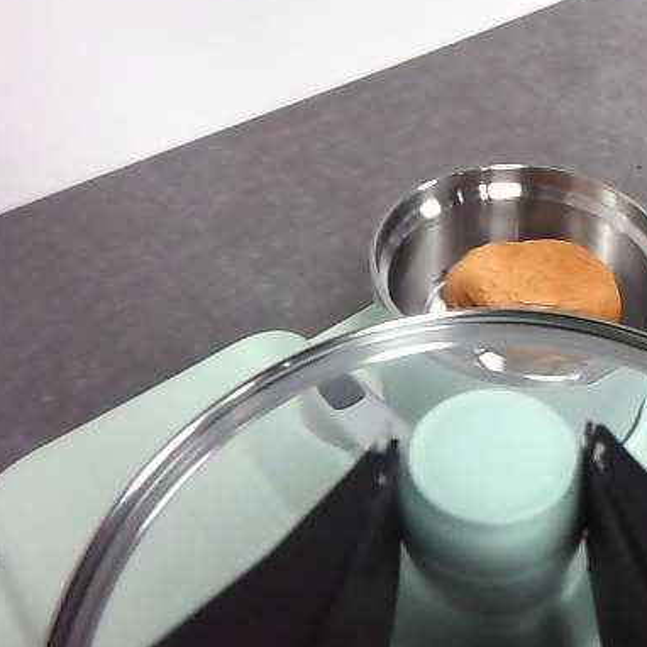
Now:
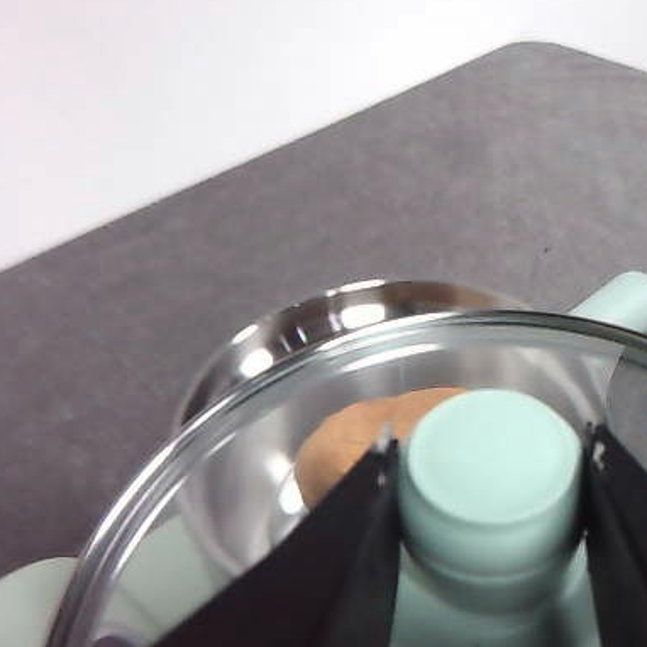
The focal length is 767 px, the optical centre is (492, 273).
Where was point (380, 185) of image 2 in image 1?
[499, 99]
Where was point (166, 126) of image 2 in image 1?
[328, 32]
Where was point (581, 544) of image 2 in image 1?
moved
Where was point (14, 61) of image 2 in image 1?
out of view
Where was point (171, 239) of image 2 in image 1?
[327, 128]
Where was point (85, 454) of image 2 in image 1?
[269, 283]
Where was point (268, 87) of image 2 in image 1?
[411, 4]
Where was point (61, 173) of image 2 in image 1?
[246, 65]
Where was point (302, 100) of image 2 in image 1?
[437, 18]
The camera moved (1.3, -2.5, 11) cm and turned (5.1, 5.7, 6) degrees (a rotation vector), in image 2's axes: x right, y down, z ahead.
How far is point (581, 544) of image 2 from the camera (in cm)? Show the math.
Match in image 1: it moved, so can't triangulate
Depth by eye ~ 11.8 cm
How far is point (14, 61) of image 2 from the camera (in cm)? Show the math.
Match in image 1: out of view, so can't triangulate
Depth by eye ~ 51.9 cm
